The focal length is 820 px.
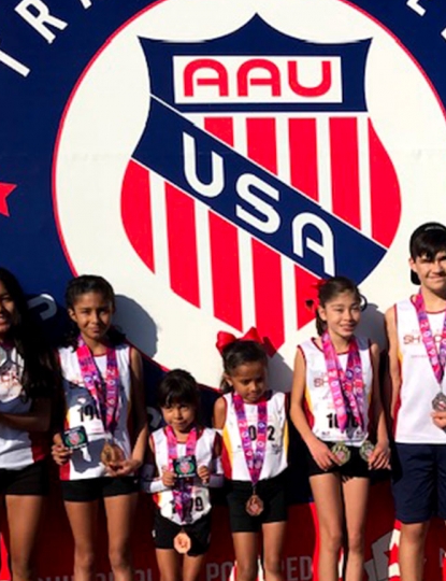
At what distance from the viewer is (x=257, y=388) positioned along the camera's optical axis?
329cm

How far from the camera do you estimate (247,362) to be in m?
3.25

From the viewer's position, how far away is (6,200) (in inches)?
136

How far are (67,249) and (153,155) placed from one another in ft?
1.80

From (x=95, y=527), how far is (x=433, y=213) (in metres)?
1.99

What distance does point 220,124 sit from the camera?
359 centimetres

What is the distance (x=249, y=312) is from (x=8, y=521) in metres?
1.32

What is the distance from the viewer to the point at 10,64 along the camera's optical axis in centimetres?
341

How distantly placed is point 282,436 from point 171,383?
19.7 inches

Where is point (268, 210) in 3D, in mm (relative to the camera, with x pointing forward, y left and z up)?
(3626, -201, 357)

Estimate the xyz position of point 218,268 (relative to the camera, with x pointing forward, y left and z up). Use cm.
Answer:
(361, 2, 10)

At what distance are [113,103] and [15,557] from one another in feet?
6.21

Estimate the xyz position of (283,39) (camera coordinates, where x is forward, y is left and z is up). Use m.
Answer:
(3.59, -0.27, 1.11)

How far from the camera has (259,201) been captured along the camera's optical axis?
143 inches

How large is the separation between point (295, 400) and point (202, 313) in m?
0.57

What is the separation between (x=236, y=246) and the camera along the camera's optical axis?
142 inches

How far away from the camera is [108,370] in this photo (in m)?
3.31

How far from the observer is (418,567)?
11.3ft
